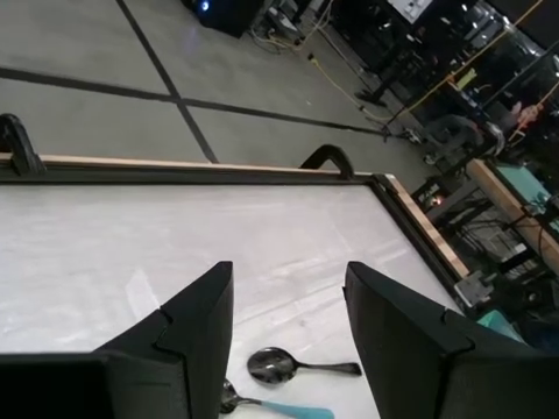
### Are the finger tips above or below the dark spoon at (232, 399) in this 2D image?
The finger tips appear above the dark spoon at (232, 399) in the 2D image.

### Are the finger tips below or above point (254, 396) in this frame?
The finger tips appear above point (254, 396) in the frame.

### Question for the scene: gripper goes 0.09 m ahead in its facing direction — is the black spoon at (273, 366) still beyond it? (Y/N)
Y

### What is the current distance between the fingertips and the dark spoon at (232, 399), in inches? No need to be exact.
The fingertips are 11 in from the dark spoon at (232, 399).

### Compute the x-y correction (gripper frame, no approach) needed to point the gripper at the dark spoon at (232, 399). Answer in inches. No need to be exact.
The sideways and vertical offset from the gripper's axis to the dark spoon at (232, 399) is 1 in left and 9 in down.

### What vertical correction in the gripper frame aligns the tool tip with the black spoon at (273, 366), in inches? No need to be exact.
In the gripper frame, the vertical correction needed to align with the black spoon at (273, 366) is 9 in down.

